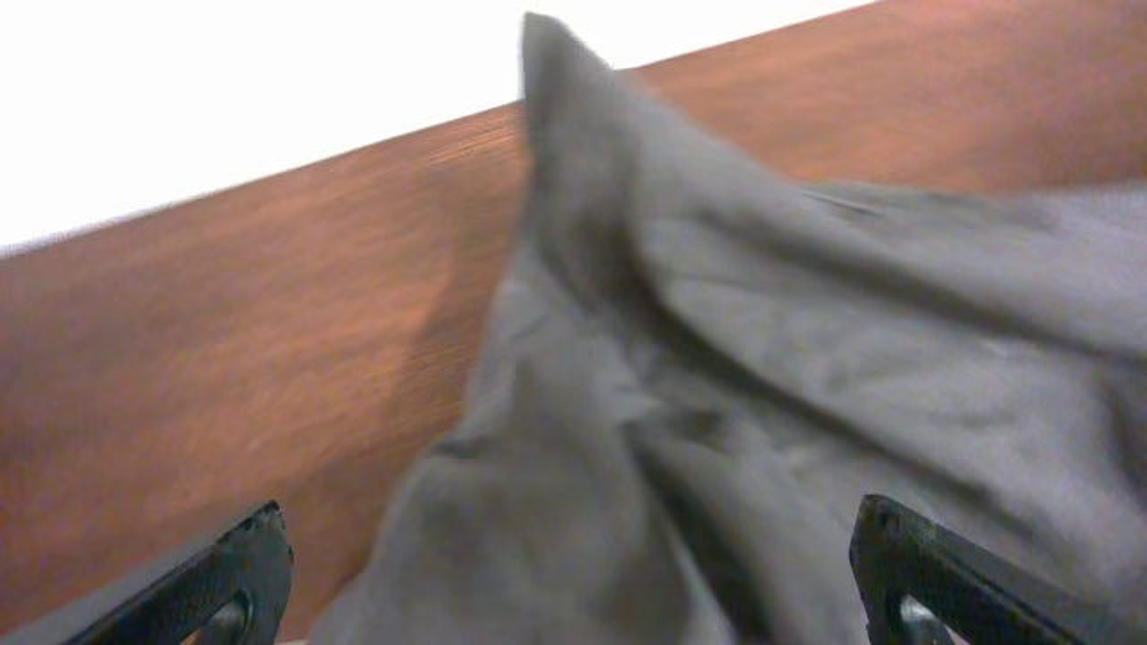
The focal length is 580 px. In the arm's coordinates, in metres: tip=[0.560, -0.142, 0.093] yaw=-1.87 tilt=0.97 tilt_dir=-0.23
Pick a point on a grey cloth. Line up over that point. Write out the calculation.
Grey cloth: pixel (778, 348)
Where the gripper would land: (602, 586)
Error right in the image ≈ 0.065 m
Error up in the image ≈ 0.078 m
Image right, in the arm's axes = (cos(yaw), sin(yaw)) = (cos(-1.87), sin(-1.87)) = (-0.295, -0.956)
Image up, in the arm's axes = (-sin(yaw), cos(yaw)) = (0.956, -0.295)
Move = error right · image right + error up · image up = 0.065 · (-0.295, -0.956) + 0.078 · (0.956, -0.295) = (0.055, -0.085) m
New position = tip + move = (0.560, -0.142) + (0.055, -0.085) = (0.615, -0.227) m
Distance to move = √(0.055² + (-0.085)²) = 0.101 m
Lined up to begin with (within 0.02 m)? 0.101 ≥ 0.02, so no
